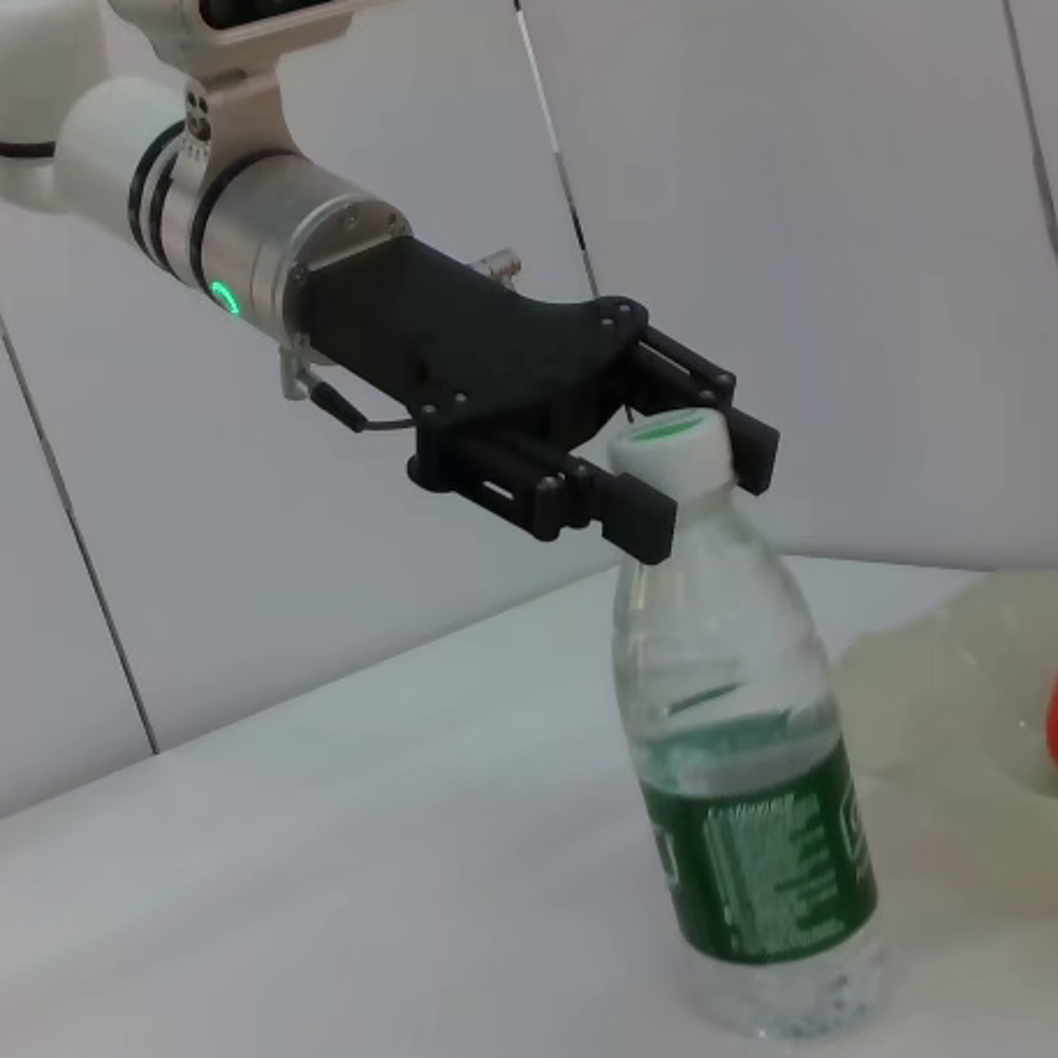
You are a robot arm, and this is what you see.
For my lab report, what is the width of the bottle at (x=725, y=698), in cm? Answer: 5.8
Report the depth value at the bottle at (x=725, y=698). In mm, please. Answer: 385
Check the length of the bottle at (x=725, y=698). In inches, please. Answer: 7.1
